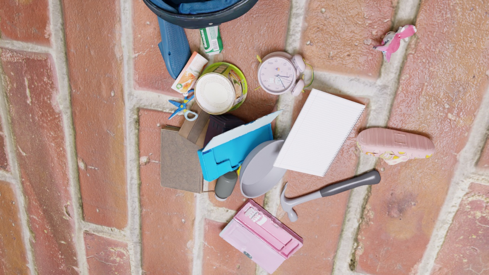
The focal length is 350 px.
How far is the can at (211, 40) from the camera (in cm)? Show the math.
Edge pixels: (208, 27), (215, 54)
True size parallel to the image plane ≈ 7.7 cm
Size in the image = √((215 − 208)² + (54 − 27)²) = 28 px
Depth = focal length × true size ÷ size in the image = 350 × 7.7 ÷ 28 = 96.2 cm
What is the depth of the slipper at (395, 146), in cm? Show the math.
Edge pixels: (356, 140), (433, 154)
True size parallel to the image plane ≈ 21.1 cm
Size in the image = √((433 − 356)² + (154 − 140)²) = 78 px
Depth = focal length × true size ÷ size in the image = 350 × 21.1 ÷ 78 = 94.7 cm
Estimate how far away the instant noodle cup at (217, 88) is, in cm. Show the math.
Edge pixels: (221, 62), (221, 114)
True size parallel to the image plane ≈ 14.8 cm
Size in the image = 114 − 62 = 52 px
Depth = focal length × true size ÷ size in the image = 350 × 14.8 ÷ 52 = 99.6 cm
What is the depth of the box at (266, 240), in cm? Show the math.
Edge pixels: (234, 216), (287, 258)
True size parallel to the image plane ≈ 22.9 cm
Size in the image = √((287 − 234)² + (258 − 216)²) = 68 px
Depth = focal length × true size ÷ size in the image = 350 × 22.9 ÷ 68 = 117.9 cm
